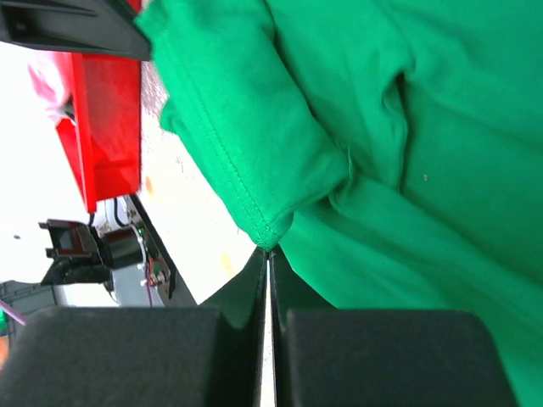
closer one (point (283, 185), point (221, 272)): Point (283, 185)
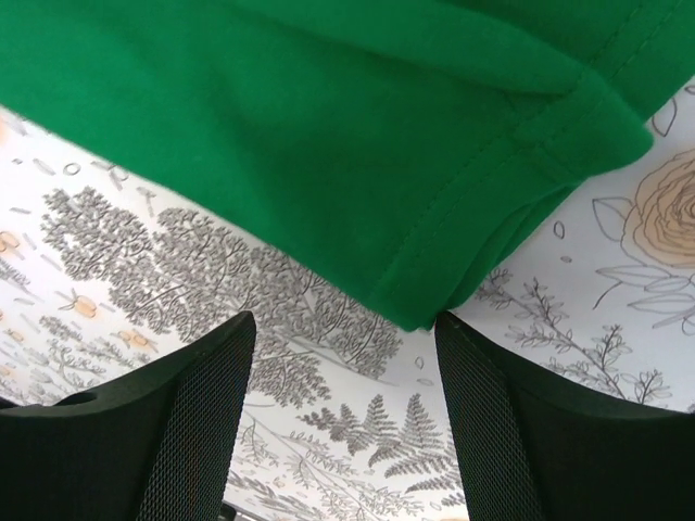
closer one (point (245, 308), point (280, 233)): Point (280, 233)
